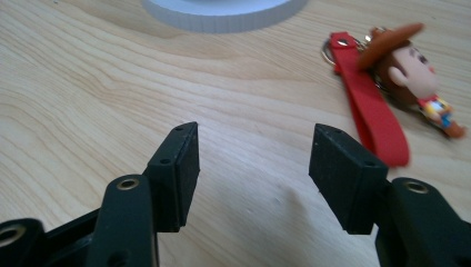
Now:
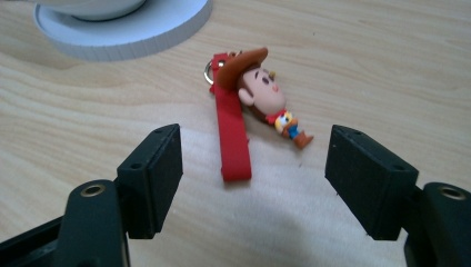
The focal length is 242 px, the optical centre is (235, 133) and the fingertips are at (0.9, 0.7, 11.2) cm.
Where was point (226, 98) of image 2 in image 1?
[358, 78]
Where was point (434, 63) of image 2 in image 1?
out of view
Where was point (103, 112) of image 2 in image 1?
[219, 84]
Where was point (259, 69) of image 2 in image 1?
[411, 47]
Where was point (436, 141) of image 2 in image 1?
out of view
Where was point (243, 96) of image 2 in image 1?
[397, 75]
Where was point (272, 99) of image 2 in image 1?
[429, 81]
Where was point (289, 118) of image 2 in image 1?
[444, 104]
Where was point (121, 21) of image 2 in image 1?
out of view
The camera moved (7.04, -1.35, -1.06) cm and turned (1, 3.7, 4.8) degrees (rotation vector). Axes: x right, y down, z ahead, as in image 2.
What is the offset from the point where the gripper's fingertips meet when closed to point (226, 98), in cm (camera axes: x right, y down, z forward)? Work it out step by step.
In image 1: (358, 78)
Lens distortion: small
Corrected for the turn = (358, 78) rotated by (-1, -3.7, -4.8) degrees = (334, 75)
Shift in x = 334 - 226 = 108 px
Pixels from centre = 334 - 235 = 99 px
Depth = (focal length × move right - pixels from centre × move ahead) / shift = (242 × 7.04 - 99 × (-1.06)) / 108 = (1703.68 - (-104.94)) / 108 = 1808.62 / 108 = 16.7 cm
Right of the camera = (x - centre x) × depth / focal length = (226 - 235) × 16.7 / 242 = -0.6 cm
Down from the camera = (y - centre y) × depth / focal length = (98 - 133) × 16.7 / 242 = -2.4 cm
From the fingertips = (right, down, depth) - fingertips = (-0.6, -2.4, 16.7) - (0.9, 0.7, 11.2) = (-1.5, -3.1, 5.5) cm
Between the fingers? no
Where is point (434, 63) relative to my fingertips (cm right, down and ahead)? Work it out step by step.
In image 1: out of view, so can't triangulate
Estimated depth ≈ 19.7 cm
Right of the camera ≈ 16.4 cm
Down from the camera ≈ -5.7 cm
From the fingertips = (right, down, depth) - fingertips = (16.4, -5.7, 19.7) - (0.9, 0.7, 11.2) = (15.5, -6.4, 8.5) cm
Between the fingers? no
